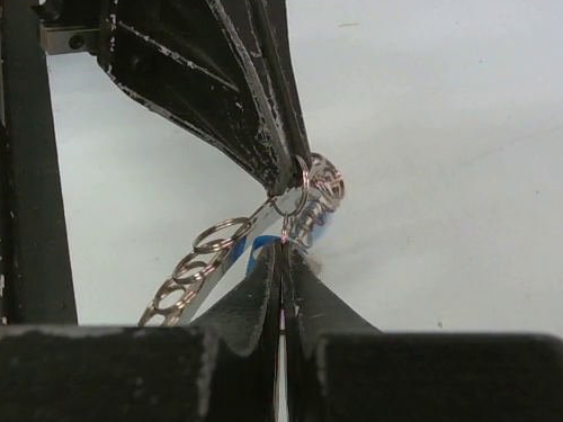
How far is the surface at <477, 47> located from the surface at <486, 119>? (in cm) No need to be exact. Format: JSON -> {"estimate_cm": 11}
What's the distance to the surface at <257, 101> from the camera position? (in cm) No need to be exact. Format: JSON -> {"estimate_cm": 14}
which one closer to camera, the surface at <41, 316> or the surface at <394, 117>? Format: JSON -> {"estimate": "surface at <41, 316>"}
Say which is more distant from the camera: the surface at <215, 366> or the surface at <486, 119>. Format: JSON -> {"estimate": "surface at <486, 119>"}
